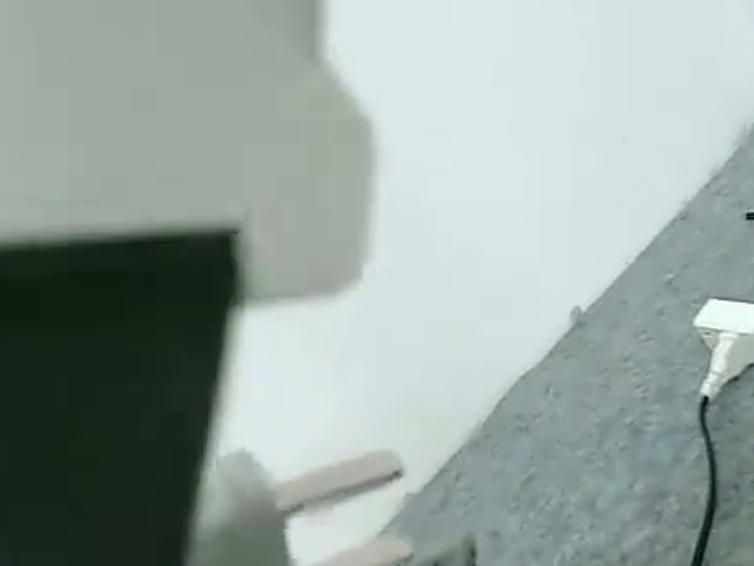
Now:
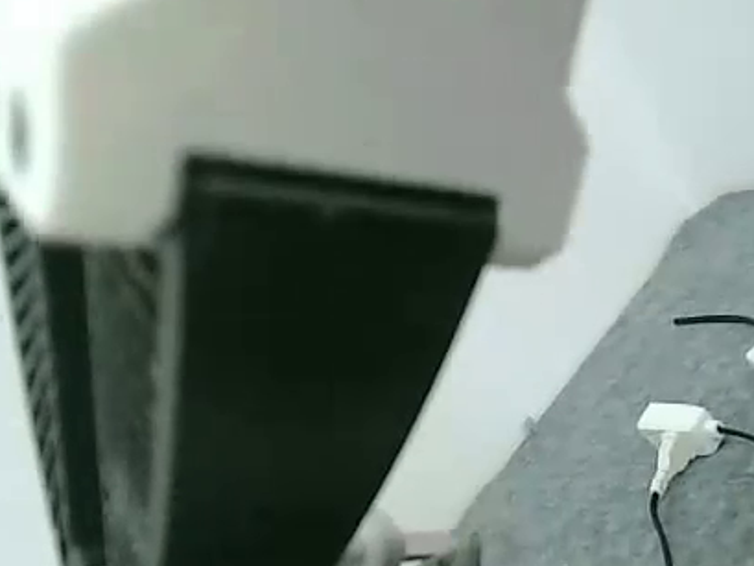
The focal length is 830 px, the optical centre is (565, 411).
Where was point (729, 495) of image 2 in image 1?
out of view
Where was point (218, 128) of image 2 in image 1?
out of view
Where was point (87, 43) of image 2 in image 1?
out of view
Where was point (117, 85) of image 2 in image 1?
out of view
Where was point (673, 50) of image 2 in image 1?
out of view
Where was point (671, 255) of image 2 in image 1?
[749, 146]
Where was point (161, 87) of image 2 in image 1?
out of view
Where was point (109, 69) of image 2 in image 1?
out of view
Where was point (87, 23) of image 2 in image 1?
out of view
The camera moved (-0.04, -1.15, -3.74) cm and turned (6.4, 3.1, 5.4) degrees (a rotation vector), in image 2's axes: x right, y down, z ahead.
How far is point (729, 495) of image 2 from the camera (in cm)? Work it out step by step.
Same point in image 1: out of view, so can't triangulate
Depth ≈ 46.2 cm
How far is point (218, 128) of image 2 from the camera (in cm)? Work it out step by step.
Same point in image 1: out of view, so can't triangulate
Depth ≈ 5.3 cm
